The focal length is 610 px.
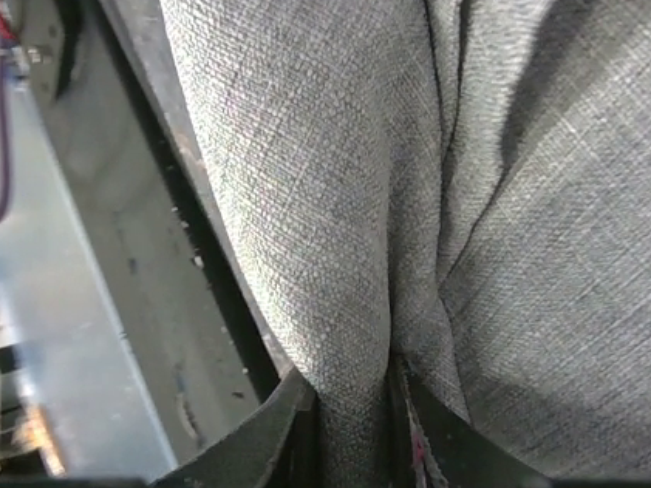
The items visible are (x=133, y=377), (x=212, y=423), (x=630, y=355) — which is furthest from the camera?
(x=133, y=377)

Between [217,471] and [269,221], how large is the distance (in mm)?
50

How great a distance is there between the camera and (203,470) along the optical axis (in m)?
0.081

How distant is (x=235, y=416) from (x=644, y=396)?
0.179 metres

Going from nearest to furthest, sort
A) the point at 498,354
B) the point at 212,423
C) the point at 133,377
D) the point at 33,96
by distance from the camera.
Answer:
the point at 498,354 < the point at 212,423 < the point at 133,377 < the point at 33,96

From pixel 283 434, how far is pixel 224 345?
6.05 inches

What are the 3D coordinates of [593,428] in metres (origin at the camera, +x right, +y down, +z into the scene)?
(0.051, 0.035, 0.110)

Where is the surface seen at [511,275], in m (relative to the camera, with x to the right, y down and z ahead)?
(0.038, 0.006, 0.121)

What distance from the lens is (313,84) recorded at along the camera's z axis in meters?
0.111

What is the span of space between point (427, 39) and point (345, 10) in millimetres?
19

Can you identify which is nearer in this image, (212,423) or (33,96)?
(212,423)

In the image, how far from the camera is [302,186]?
0.370 ft

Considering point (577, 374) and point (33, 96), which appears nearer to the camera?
point (577, 374)

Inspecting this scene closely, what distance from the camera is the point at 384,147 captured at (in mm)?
118

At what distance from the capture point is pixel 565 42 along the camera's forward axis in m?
0.104

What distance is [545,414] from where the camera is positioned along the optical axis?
11.8 cm

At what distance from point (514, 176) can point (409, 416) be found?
0.166 feet

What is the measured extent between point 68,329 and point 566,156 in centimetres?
41.7

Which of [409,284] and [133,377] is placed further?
[133,377]

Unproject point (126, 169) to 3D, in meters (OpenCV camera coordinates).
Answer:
(-0.091, -0.034, 0.286)

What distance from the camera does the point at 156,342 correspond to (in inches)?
11.79

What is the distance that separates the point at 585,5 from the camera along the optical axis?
0.329ft

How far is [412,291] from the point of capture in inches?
5.19
